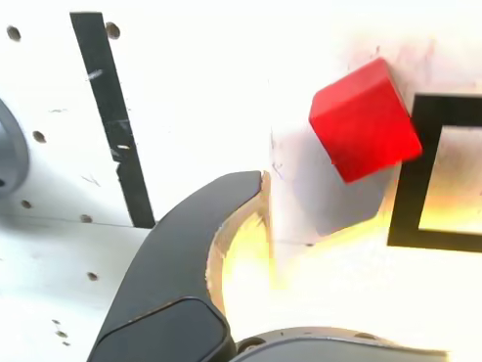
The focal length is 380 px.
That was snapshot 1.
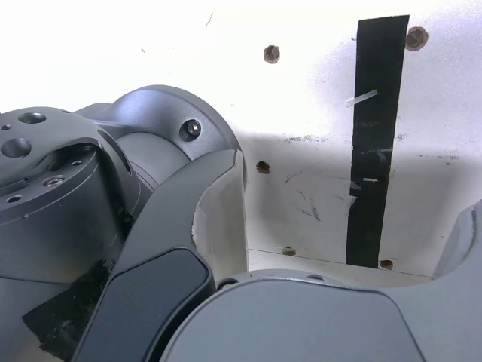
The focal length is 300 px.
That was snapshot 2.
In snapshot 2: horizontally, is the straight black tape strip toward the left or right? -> right
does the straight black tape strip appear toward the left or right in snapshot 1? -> left
